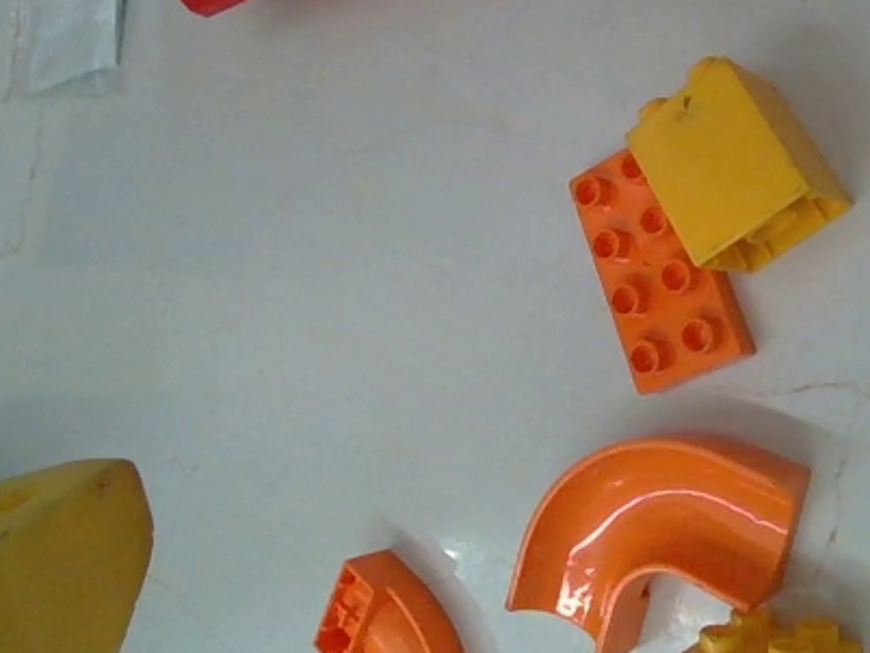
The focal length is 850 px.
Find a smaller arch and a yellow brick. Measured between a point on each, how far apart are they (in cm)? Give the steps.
Smaller arch: pixel (392, 643), depth ≈ 25.6 cm
Yellow brick: pixel (734, 165), depth ≈ 19.0 cm
Gap across the image ≈ 16.8 cm
Depth gap = 25.6 - 19.0 = 6.6 cm
Straight-line distance = sqrt(gap across the image^2 + depth gap^2) = sqrt(16.8^2 + 6.6^2) = 18.0 cm
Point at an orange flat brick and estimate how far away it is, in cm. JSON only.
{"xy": [658, 269], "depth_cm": 22.0}
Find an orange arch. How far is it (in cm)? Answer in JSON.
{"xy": [658, 532], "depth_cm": 21.1}
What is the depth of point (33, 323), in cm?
45.0
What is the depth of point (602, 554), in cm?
22.0
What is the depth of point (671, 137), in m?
0.20
